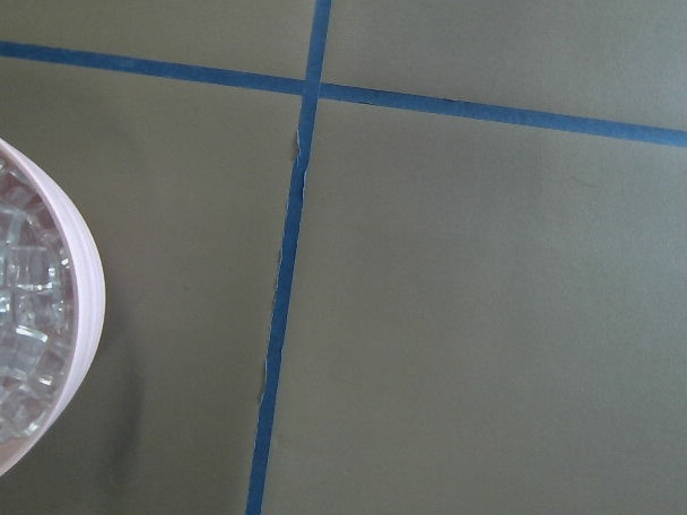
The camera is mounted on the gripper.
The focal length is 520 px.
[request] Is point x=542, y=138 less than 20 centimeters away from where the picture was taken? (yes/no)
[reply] No.
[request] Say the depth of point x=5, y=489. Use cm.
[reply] About 34.2 centimeters.
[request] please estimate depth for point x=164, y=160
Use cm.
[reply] About 33.9 centimeters.
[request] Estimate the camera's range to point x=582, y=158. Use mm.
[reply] About 339 millimeters.
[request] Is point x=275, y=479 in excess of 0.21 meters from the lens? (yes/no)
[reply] Yes.
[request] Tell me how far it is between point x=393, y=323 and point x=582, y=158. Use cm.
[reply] About 16.3 centimeters.
